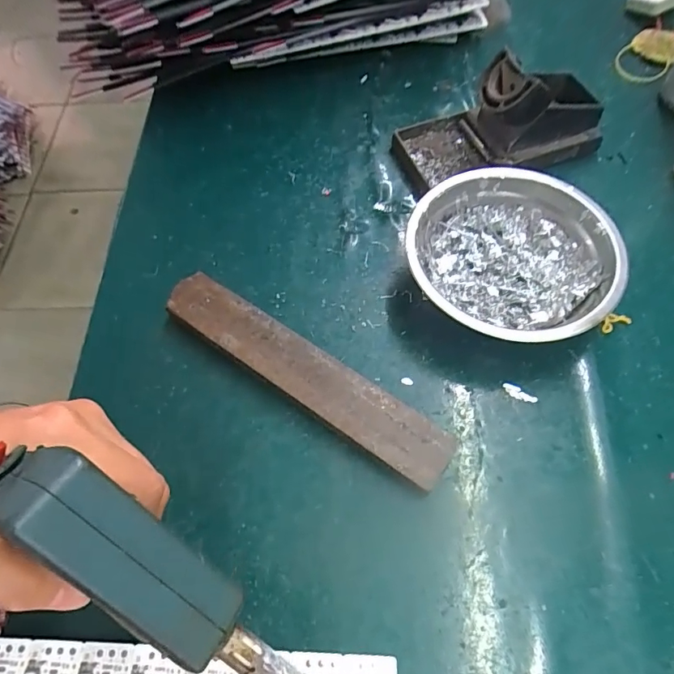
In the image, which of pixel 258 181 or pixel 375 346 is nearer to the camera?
pixel 375 346

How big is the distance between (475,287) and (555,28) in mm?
307

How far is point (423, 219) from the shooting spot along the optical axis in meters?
0.300

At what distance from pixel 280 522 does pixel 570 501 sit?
0.519 feet

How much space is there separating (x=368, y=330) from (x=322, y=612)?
16.2cm

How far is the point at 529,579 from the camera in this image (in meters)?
0.235

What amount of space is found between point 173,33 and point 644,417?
17.67 inches

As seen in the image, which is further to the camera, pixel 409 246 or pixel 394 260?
pixel 394 260

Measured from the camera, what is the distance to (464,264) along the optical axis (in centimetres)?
30.9

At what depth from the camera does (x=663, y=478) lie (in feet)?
0.830

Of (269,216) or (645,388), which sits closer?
(645,388)

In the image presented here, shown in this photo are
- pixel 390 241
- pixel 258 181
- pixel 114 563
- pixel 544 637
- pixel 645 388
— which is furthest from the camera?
pixel 258 181

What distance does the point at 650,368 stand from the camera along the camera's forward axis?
28.1 cm

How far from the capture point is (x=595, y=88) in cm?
39.0

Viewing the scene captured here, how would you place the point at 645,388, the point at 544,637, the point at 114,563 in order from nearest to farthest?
1. the point at 114,563
2. the point at 544,637
3. the point at 645,388

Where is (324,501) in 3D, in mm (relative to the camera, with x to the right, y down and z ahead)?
(-7, 91, 254)

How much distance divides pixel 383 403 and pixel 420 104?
0.888 ft

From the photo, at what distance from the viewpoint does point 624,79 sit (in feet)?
1.317

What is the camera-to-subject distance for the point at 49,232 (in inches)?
58.86

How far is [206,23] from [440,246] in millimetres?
265

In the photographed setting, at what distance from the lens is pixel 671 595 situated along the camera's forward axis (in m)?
0.228

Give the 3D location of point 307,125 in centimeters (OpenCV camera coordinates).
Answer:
(-2.5, -18.3, 39.6)

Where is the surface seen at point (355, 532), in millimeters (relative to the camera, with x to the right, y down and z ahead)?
(10, 106, 248)
